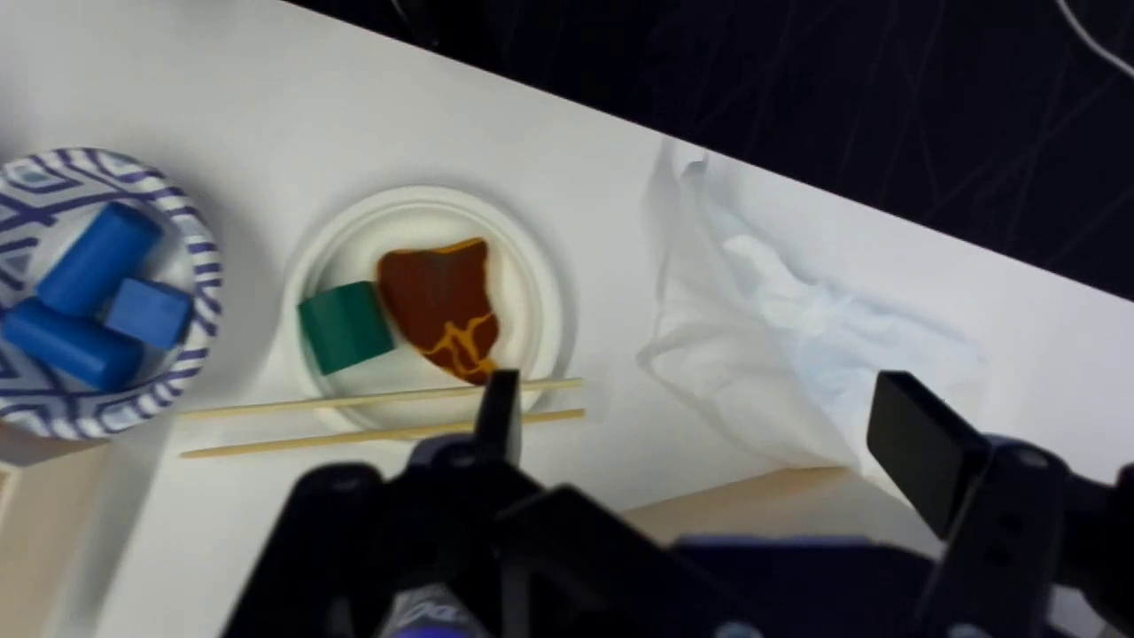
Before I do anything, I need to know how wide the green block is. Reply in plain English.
About 4.3 centimetres, judging by the image.

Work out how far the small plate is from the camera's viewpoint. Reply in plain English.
It's 35.7 centimetres away.

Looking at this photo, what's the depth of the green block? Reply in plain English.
Somewhere near 33.9 centimetres.

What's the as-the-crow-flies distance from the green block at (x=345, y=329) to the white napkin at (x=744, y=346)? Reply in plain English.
It's about 21.6 centimetres.

